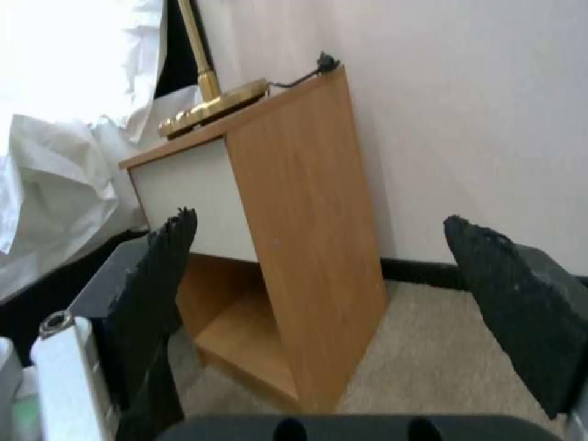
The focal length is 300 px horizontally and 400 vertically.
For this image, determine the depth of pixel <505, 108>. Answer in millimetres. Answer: 507 millimetres
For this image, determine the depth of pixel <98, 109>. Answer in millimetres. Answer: 716 millimetres
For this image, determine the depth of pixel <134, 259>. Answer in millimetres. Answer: 89 millimetres
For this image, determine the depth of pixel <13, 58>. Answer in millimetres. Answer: 739 millimetres
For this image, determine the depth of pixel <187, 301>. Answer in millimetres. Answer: 744 millimetres
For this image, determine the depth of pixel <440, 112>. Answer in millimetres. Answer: 575 millimetres
